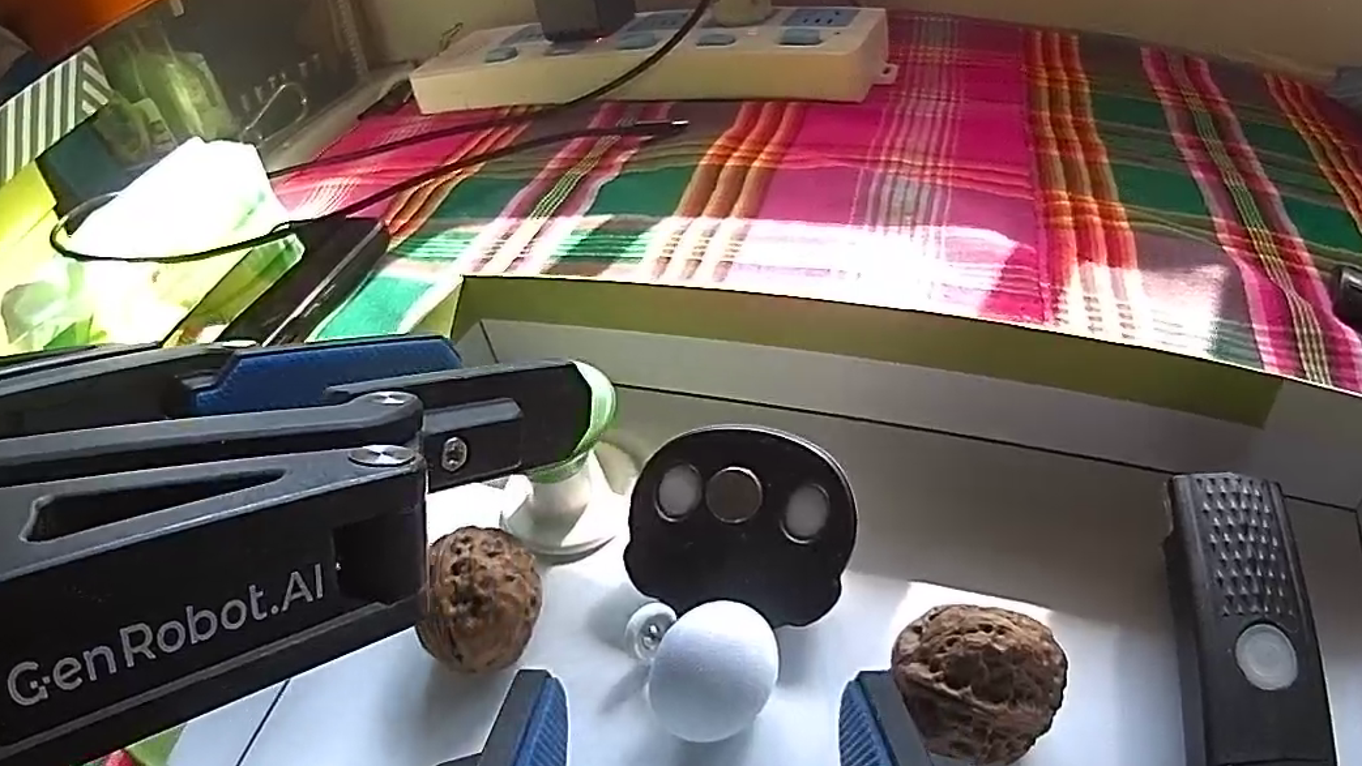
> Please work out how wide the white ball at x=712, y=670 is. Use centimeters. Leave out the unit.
2.1
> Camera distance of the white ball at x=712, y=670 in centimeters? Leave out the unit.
13.2
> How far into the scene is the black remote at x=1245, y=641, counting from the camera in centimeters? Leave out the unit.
11.5
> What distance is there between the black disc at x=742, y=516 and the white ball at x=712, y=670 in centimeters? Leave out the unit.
3.1
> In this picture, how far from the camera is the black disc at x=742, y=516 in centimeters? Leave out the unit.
14.9
